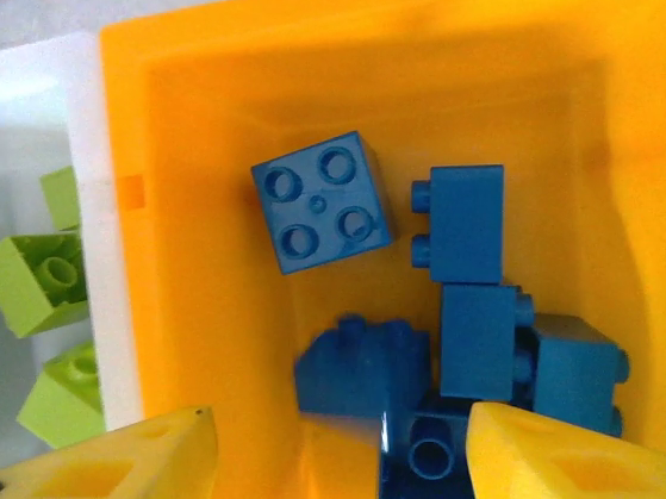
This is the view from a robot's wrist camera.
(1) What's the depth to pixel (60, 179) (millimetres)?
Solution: 153 millimetres
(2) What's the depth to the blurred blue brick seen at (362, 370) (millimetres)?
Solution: 135 millimetres
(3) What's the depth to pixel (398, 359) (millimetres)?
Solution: 135 millimetres
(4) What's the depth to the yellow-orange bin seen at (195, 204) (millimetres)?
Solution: 108 millimetres
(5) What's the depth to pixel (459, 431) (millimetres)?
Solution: 138 millimetres
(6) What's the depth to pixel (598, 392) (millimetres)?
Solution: 120 millimetres
